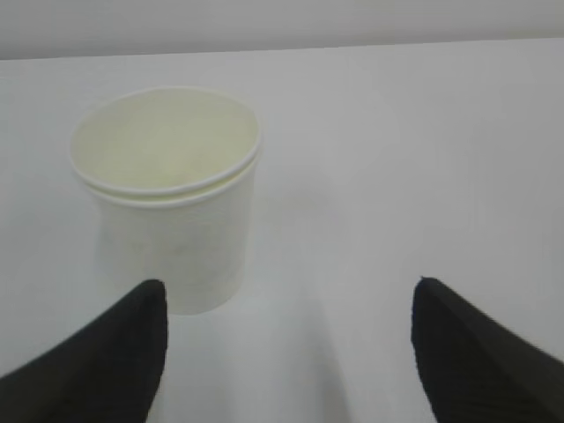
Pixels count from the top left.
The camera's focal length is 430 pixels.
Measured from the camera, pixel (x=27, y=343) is 18.8 centimeters away.
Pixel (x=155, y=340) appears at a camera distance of 11.0 centimeters.
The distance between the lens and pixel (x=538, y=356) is 8.0 centimeters.
